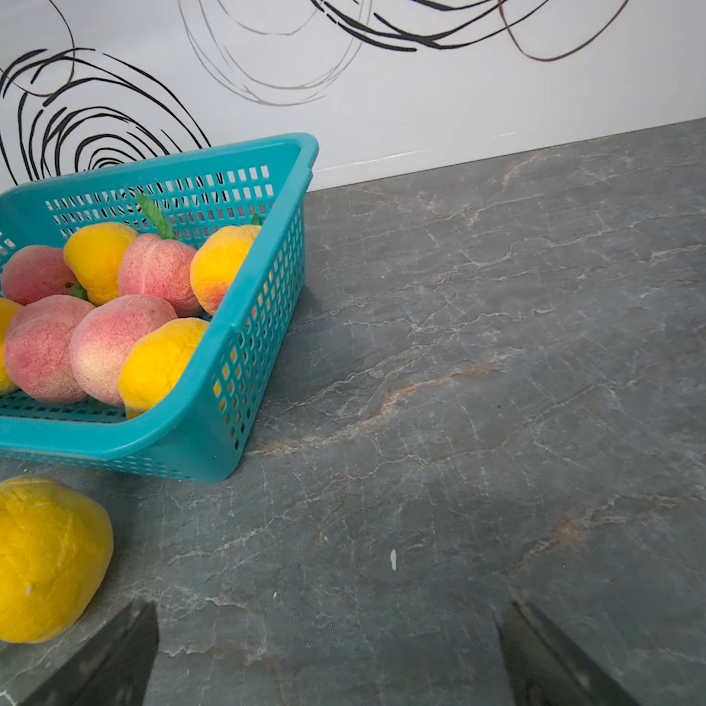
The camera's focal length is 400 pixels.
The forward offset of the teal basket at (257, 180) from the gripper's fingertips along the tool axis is 11.5 inches.
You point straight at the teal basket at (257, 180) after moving 2.7 inches left and 2.4 inches up.
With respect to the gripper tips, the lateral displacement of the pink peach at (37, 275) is 10.6 inches left.
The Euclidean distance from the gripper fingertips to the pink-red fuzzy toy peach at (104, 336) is 9.1 inches.
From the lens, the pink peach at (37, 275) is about 14.0 inches away.
